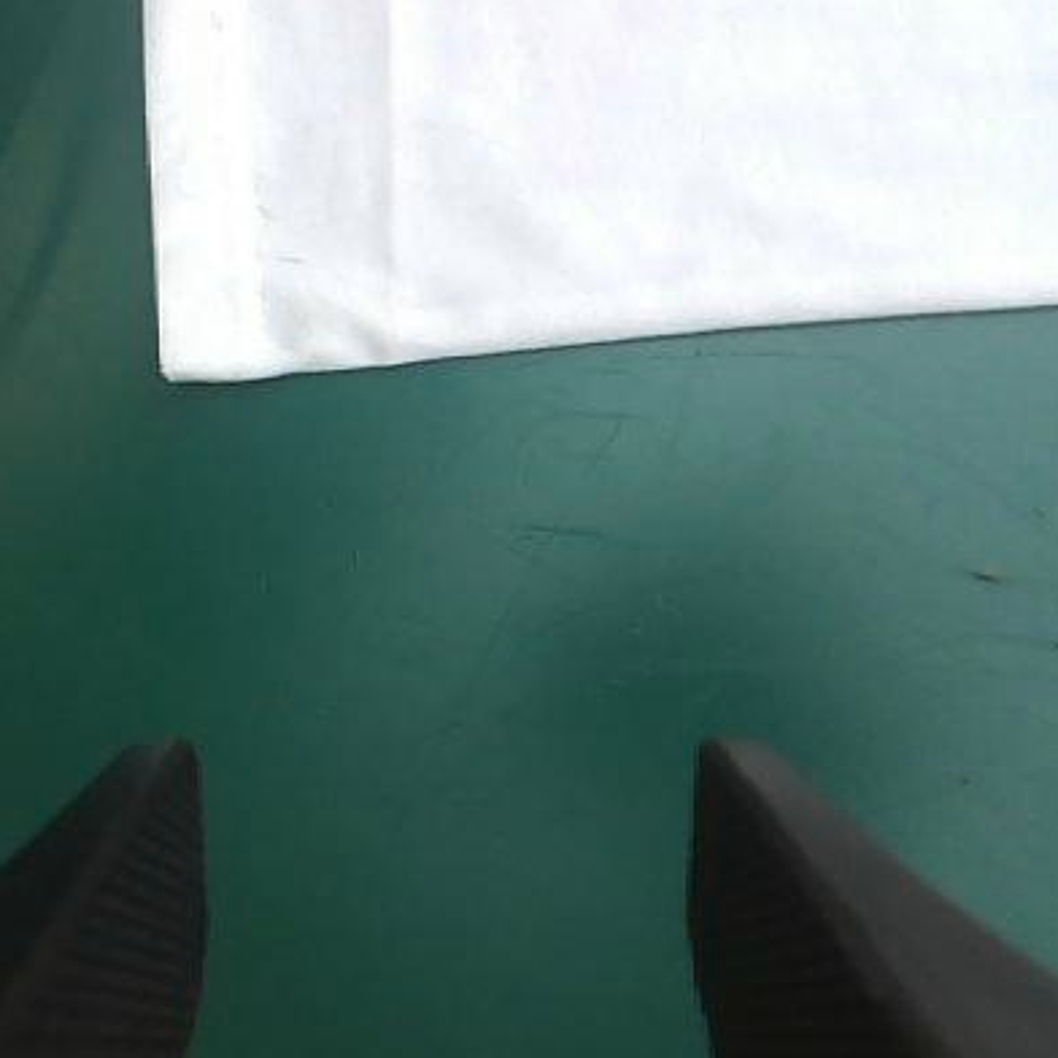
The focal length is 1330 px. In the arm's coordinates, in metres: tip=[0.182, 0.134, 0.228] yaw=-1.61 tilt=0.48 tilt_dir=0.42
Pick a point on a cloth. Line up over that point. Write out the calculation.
Cloth: pixel (452, 130)
Where the gripper would land: (592, 697)
Gap right in the image ≈ -0.030 m
Gap up in the image ≈ 0.116 m
Image right, in the arm's axes = (cos(yaw), sin(yaw)) = (cos(-1.61), sin(-1.61)) = (-0.039, -0.999)
Image up, in the arm's axes = (-sin(yaw), cos(yaw)) = (0.999, -0.039)
Move = gap right · image right + gap up · image up = -0.030 · (-0.039, -0.999) + 0.116 · (0.999, -0.039) = (0.117, 0.025) m
Goal = tip + move = (0.182, 0.134) + (0.117, 0.025) = (0.299, 0.159) m
Distance to move = √(0.117² + 0.025²) = 0.120 m
Lined up to begin with (within 0.02 m)? 0.120 ≥ 0.02, so no
